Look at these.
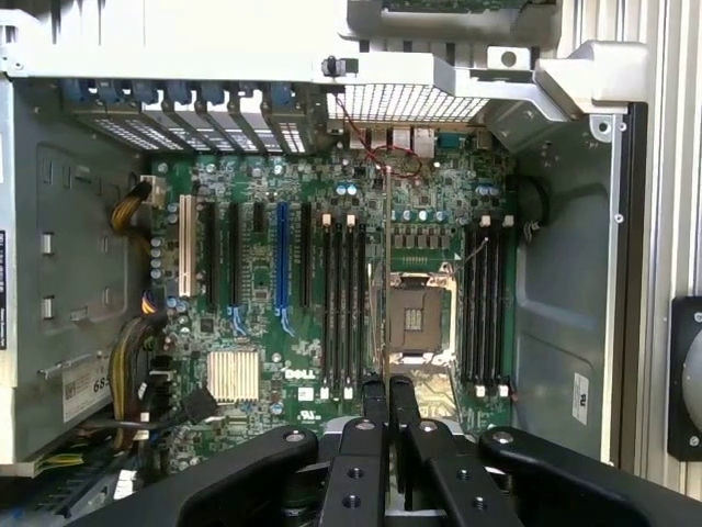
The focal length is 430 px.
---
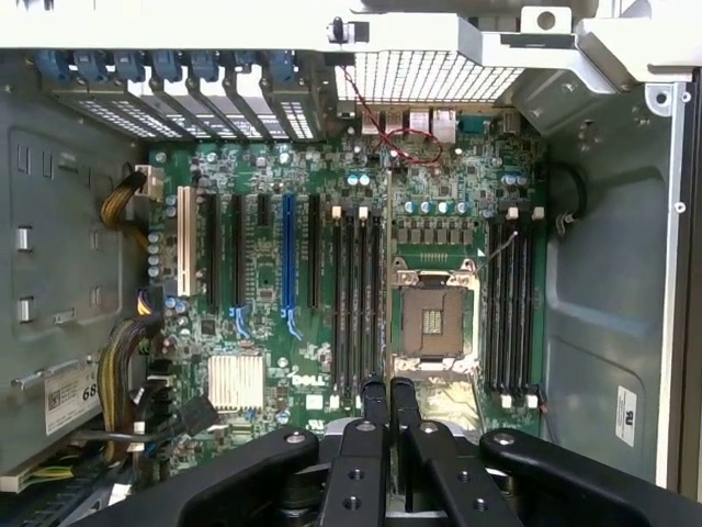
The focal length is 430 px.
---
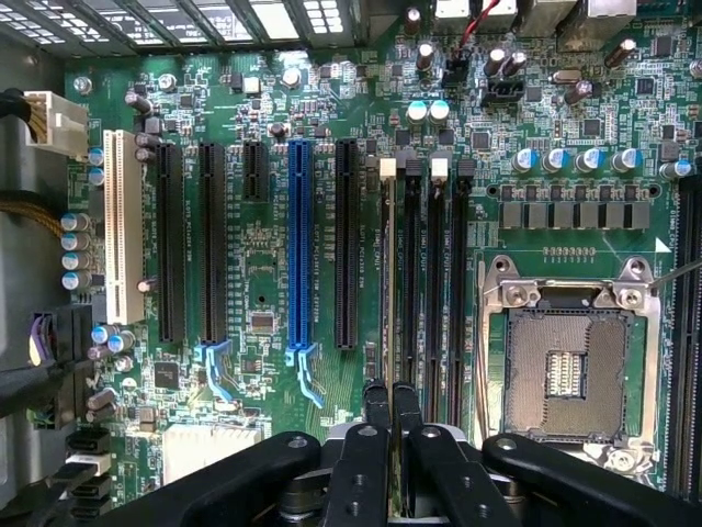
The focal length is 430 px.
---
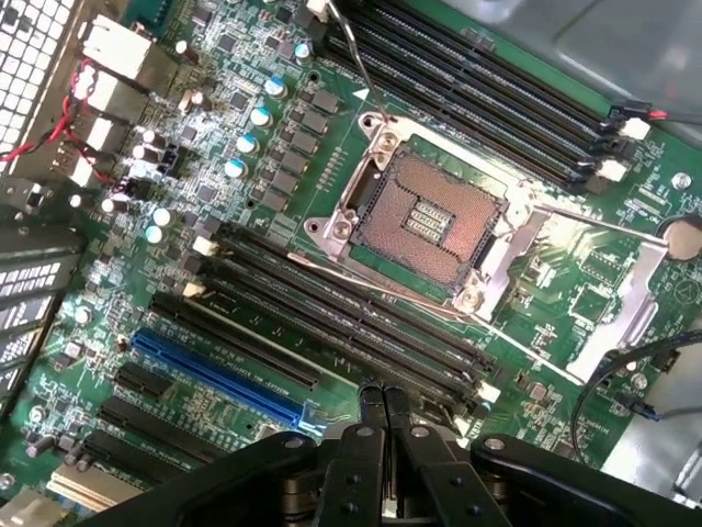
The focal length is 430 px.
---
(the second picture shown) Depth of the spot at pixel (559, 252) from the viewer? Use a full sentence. Looking through the camera, the spot at pixel (559, 252) is about 337 millimeters away.
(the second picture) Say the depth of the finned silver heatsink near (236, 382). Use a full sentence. The finned silver heatsink near (236, 382) sits 346 millimeters from the camera.
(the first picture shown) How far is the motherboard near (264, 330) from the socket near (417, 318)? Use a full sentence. The motherboard near (264, 330) and the socket near (417, 318) are 136 millimeters apart.
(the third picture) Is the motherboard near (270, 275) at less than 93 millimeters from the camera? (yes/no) No
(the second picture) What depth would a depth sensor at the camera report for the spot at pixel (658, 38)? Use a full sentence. Seen from the camera, the spot at pixel (658, 38) lies at a depth of 196 millimeters.
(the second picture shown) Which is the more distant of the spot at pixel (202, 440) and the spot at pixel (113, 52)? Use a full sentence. Between the spot at pixel (202, 440) and the spot at pixel (113, 52), the greater distance from the camera belongs to the spot at pixel (202, 440).
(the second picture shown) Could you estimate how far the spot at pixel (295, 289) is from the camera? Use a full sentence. The estimated depth of the spot at pixel (295, 289) from the camera is 351 millimeters.
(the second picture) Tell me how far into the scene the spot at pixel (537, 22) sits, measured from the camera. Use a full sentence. The z-distance from the camera to the spot at pixel (537, 22) is 210 millimeters.
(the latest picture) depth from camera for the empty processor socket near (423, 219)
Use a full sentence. The camera's distance to the empty processor socket near (423, 219) comes out to 208 millimeters.
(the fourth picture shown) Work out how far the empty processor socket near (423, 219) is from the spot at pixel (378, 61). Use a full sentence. Between the empty processor socket near (423, 219) and the spot at pixel (378, 61), the distance is 76 millimeters.
